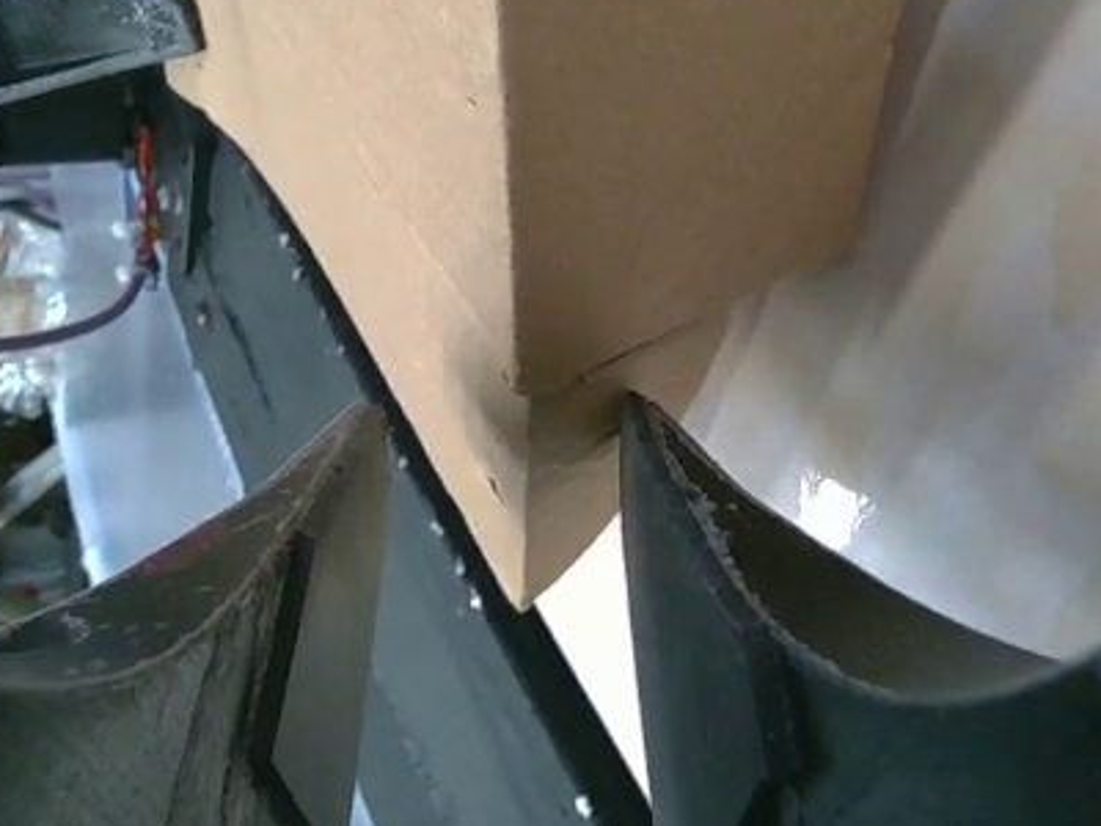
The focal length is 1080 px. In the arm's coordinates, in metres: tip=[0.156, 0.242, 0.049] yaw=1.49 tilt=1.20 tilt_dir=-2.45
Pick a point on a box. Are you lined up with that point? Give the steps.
Box: pixel (560, 491)
Going straight down, the gripper lands at: (504, 425)
Gap right in the picture ≈ 0.005 m
Gap up in the picture ≈ -0.009 m
Picture right, in the arm's axes = (cos(yaw), sin(yaw)) = (cos(1.49), sin(1.49)) = (0.081, 0.997)
Picture up, in the arm's axes = (-sin(yaw), cos(yaw)) = (-0.997, 0.081)
Move = gap right · picture right + gap up · picture up = 0.005 · (0.081, 0.997) + (-0.009) · (-0.997, 0.081) = (0.009, 0.004) m
Goal = tip + move = (0.156, 0.242) + (0.009, 0.004) = (0.165, 0.246) m
Length of the move = √(0.009² + 0.004²) = 0.010 m
Lined up (within 0.02 m)? 0.010 < 0.02, so yes
